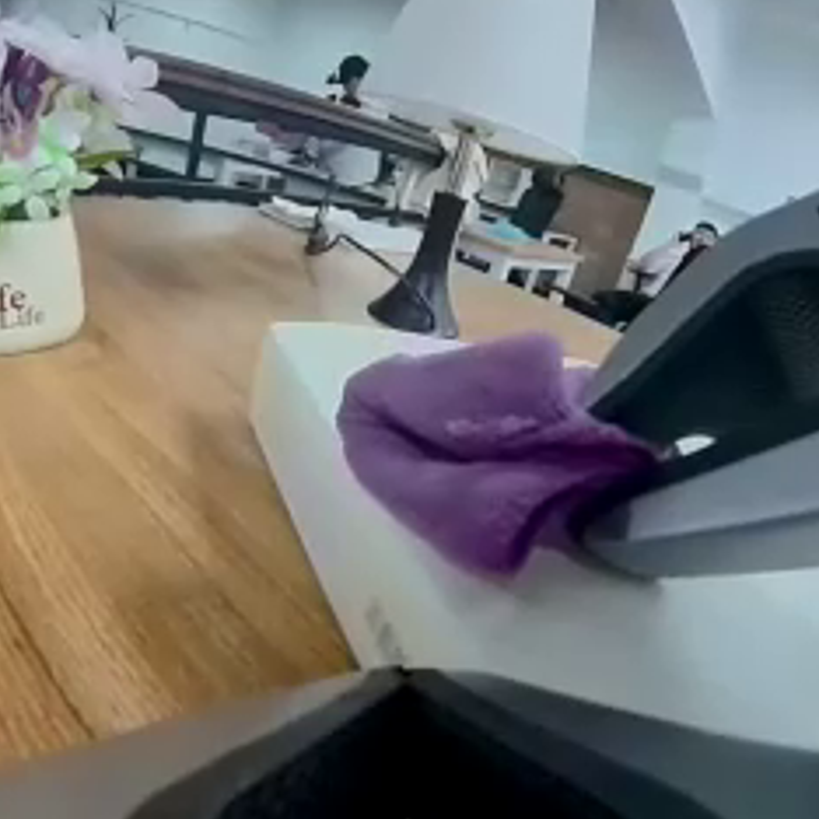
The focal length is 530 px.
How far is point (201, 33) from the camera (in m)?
4.946
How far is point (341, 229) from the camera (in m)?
0.857
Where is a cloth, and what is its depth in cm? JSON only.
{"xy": [491, 446], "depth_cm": 12.0}
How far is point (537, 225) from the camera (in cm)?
295.9
